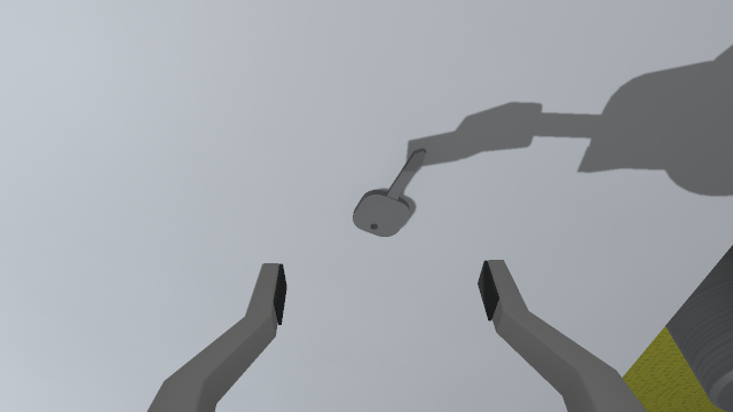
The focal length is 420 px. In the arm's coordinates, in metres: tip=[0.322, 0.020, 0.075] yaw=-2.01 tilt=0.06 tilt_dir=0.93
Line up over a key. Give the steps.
Key: at (387, 203)
Spot straight below the gripper: (383, 178)
Gap right in the picture ≈ 0.002 m
Gap up in the picture ≈ -0.011 m
Picture right, in the arm's axes = (cos(yaw), sin(yaw)) = (cos(-2.01), sin(-2.01)) = (-0.425, -0.905)
Picture up, in the arm's axes = (-sin(yaw), cos(yaw)) = (0.905, -0.425)
Move = gap right × picture right + gap up × picture up = 0.002 × (-0.425, -0.905) + (-0.011) × (0.905, -0.425) = (-0.011, 0.003) m
New position = tip + move = (0.322, 0.020) + (-0.011, 0.003) = (0.311, 0.023) m
Length of the move = √((-0.011)² + 0.003²) = 0.011 m
Lined up already (within 0.02 m)? 0.011 < 0.02, so yes
